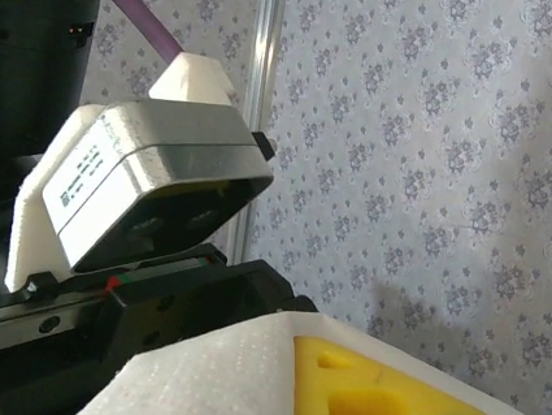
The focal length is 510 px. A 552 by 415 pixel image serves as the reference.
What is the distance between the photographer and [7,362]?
0.467 ft

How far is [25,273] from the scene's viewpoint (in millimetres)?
144

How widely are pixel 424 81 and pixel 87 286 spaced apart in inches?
25.28

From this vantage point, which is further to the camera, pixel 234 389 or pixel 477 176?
pixel 477 176

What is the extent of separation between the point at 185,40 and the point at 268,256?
462mm

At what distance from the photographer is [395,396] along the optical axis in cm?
7.3

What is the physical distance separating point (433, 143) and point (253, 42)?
40.8 centimetres

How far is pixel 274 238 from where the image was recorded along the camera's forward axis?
1034 millimetres

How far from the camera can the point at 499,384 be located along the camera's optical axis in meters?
0.69

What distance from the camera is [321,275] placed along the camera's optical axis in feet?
3.08

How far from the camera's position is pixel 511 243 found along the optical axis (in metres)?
0.64

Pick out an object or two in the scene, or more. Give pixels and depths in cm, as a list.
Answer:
- napkin (192, 407): 6.9 cm

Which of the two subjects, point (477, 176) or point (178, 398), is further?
point (477, 176)

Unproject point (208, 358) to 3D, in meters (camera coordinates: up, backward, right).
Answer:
(-0.023, -0.081, -0.011)

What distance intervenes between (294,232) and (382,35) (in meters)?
0.41

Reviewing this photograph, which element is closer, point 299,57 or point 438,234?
point 438,234

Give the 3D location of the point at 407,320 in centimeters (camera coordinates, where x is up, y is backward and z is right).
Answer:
(-17.4, -79.5, 20.4)

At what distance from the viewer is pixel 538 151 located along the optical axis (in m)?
0.59
